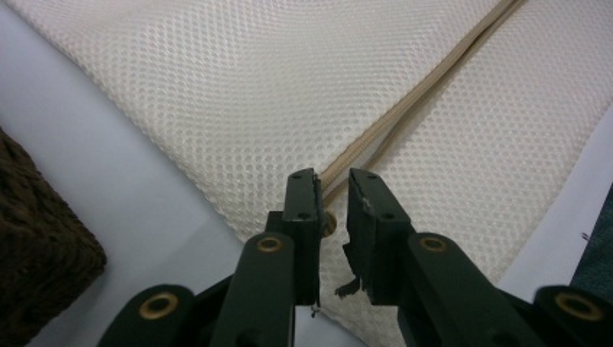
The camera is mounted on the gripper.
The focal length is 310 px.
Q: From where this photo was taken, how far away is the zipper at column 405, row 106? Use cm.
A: 15 cm.
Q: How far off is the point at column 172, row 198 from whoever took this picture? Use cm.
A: 13 cm.
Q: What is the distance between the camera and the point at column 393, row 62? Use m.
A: 0.16 m.
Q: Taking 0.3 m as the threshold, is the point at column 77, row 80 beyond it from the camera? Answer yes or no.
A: No.
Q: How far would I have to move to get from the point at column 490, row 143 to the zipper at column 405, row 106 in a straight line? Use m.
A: 0.04 m.
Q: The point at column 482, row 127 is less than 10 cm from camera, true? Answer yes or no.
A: No.
